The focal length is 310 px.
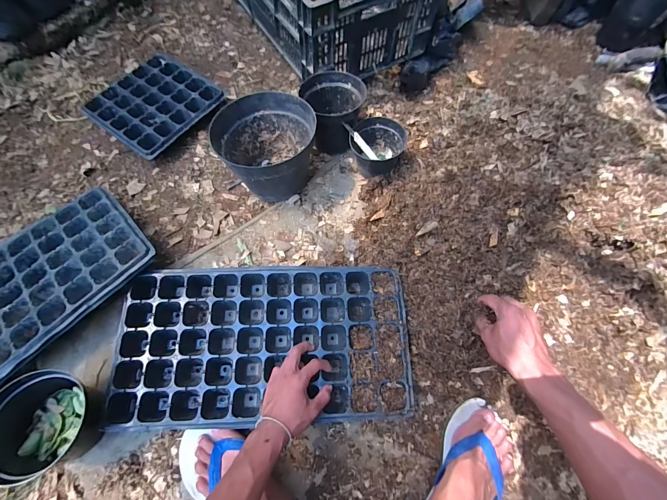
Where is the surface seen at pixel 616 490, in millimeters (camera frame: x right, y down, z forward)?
(286, 243, 310)

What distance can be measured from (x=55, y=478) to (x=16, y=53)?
3.425 ft

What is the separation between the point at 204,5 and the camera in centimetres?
102.7

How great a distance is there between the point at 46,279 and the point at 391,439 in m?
0.705

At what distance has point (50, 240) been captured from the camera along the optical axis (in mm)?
624

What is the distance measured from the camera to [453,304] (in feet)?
1.911

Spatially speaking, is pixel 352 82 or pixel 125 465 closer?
pixel 125 465

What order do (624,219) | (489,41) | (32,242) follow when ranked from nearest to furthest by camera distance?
(624,219) → (32,242) → (489,41)

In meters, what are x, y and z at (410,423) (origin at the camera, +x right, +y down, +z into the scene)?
(0.140, 0.319, 0.564)

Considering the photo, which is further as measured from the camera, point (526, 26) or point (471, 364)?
point (526, 26)

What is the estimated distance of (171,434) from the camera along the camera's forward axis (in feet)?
1.818

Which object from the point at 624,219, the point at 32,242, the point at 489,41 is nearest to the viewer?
the point at 624,219

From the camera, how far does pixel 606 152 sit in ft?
2.581

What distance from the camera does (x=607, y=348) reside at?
54.6cm

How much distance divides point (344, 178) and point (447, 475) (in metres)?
0.632

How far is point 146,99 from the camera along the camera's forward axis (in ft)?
2.673

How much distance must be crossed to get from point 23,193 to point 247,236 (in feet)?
1.871

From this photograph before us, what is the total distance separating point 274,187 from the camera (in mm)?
674

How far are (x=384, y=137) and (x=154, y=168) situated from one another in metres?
0.591

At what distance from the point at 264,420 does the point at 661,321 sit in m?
0.679

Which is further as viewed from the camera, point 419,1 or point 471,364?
point 419,1

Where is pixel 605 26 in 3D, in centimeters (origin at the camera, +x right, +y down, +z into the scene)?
(93.8, -77.1, 105.8)

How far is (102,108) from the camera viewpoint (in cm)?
79.5
